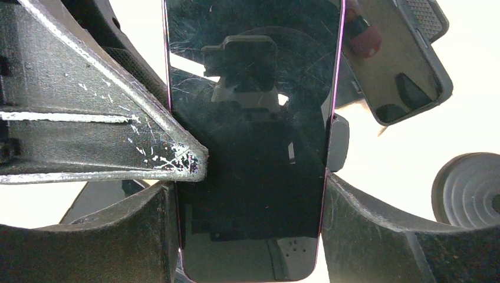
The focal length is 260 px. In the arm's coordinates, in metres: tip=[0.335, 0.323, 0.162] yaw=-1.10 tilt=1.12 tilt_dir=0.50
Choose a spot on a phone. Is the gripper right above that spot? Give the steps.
Phone: pixel (253, 147)
Going straight down, the gripper lands at: (252, 171)
Offset right in the image ≈ 0.003 m
Offset up in the image ≈ 0.006 m
Image right, in the arm's axes = (cos(yaw), sin(yaw)) = (cos(-1.10), sin(-1.10)) = (0.454, -0.891)
Image up, in the arm's axes = (-sin(yaw), cos(yaw)) = (0.891, 0.454)
Move = offset right * image right + offset up * image up = 0.003 * (0.454, -0.891) + 0.006 * (0.891, 0.454) = (0.007, 0.000) m
Target = tip + move = (0.335, 0.323) + (0.007, 0.000) = (0.342, 0.323) m
Distance to move = sqrt(0.007^2 + 0.000^2) = 0.007 m
Lined up (within 0.02 m)? 0.007 < 0.02, so yes
